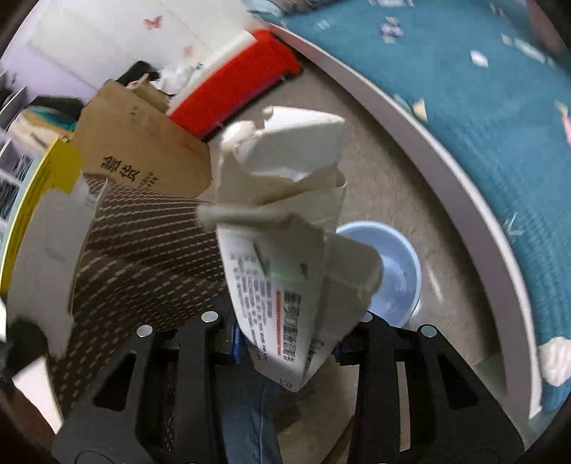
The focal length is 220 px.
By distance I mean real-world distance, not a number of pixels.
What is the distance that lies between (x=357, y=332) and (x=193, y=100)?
1.35 metres

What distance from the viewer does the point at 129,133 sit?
2.522 ft

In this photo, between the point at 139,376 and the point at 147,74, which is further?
the point at 147,74

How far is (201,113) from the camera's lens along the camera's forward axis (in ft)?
3.75

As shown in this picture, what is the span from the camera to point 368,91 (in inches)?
15.60

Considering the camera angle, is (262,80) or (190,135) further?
(190,135)

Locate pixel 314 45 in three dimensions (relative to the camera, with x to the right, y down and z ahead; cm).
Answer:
(8.7, -54.4, 52.0)

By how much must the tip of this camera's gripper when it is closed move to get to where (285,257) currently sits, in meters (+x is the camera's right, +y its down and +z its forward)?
(-0.001, -0.028, -0.078)

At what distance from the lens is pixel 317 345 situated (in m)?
0.07

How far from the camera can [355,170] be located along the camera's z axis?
0.77 m

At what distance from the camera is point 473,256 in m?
0.27

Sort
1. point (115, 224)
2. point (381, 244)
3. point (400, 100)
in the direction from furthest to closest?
point (381, 244) → point (400, 100) → point (115, 224)

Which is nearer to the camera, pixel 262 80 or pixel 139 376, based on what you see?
pixel 139 376

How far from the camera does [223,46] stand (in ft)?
3.48

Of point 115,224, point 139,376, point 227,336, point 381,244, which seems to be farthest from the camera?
point 381,244

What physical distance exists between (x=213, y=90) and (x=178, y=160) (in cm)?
45.4

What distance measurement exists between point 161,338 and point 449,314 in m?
0.70

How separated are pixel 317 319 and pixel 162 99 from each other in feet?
4.83

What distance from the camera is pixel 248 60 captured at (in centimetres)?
95.7

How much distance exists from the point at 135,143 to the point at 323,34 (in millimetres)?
920

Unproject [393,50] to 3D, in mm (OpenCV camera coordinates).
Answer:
(232, -368, 326)

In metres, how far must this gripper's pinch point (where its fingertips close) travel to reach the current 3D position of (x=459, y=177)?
0.28

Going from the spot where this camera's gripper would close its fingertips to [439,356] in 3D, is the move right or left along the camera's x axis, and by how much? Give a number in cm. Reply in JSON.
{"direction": "right", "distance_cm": 5.2}

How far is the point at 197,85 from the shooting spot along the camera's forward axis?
101.1cm

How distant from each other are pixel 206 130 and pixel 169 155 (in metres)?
0.39

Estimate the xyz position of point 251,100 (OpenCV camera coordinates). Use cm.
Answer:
(-23.0, -79.2, 128.6)

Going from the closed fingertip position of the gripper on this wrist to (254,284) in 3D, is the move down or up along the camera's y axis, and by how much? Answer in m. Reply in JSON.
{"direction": "up", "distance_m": 0.018}
